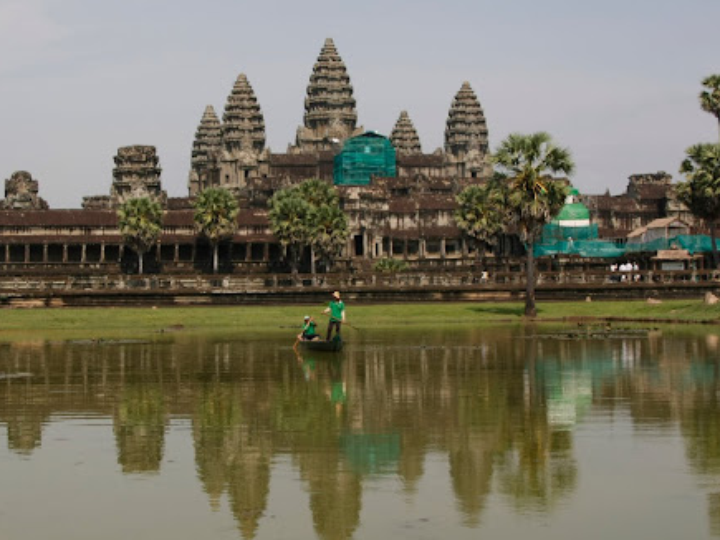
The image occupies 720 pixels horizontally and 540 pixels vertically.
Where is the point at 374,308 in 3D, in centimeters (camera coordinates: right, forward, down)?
(75, 6725, 196)

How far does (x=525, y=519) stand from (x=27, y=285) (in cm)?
6804

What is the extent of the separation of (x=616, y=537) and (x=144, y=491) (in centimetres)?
585

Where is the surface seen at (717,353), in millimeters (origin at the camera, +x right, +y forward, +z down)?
(9872, 37243, 2311)

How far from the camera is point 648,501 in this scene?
15.1 m

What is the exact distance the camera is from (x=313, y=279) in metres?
79.8

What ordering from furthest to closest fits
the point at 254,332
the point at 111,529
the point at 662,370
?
1. the point at 254,332
2. the point at 662,370
3. the point at 111,529

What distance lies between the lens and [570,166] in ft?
206

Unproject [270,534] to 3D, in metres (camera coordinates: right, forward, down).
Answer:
(-0.92, 13.64, 2.71)

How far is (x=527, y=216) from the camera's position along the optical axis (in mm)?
64015

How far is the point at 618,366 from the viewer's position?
32.8 meters

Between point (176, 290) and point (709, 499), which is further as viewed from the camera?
point (176, 290)

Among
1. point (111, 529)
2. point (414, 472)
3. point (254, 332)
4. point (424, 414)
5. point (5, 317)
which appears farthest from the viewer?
point (5, 317)

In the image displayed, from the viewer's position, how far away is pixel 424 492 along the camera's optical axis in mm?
15610

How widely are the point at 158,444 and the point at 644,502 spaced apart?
788 centimetres

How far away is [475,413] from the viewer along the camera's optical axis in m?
23.0

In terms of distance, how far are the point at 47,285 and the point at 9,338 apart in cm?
2871

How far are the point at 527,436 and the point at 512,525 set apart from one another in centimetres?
629

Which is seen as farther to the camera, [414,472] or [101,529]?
[414,472]

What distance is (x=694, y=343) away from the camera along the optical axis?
41984 mm

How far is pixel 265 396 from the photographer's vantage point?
26196 mm

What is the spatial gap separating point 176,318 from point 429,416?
136 ft

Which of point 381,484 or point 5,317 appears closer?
point 381,484
